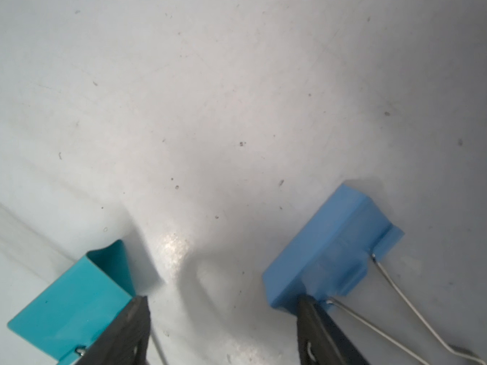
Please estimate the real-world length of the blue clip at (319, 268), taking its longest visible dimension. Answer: 5.1 cm
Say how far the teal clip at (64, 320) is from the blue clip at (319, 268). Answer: 11.0 cm
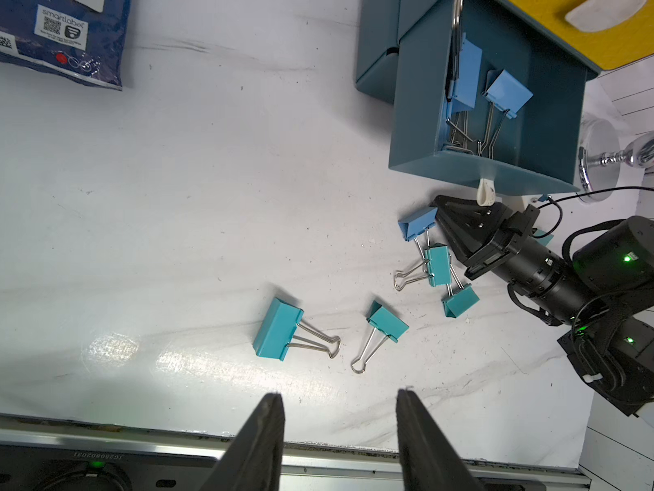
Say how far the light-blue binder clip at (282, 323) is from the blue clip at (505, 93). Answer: 31.9 cm
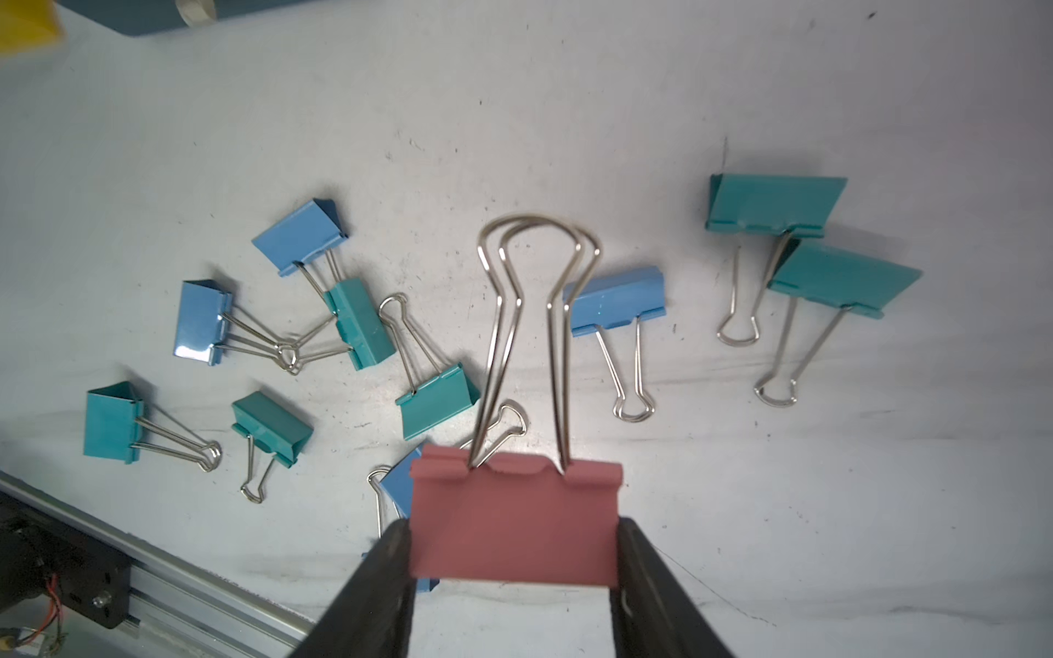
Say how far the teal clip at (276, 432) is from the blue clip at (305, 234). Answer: 12.3 cm
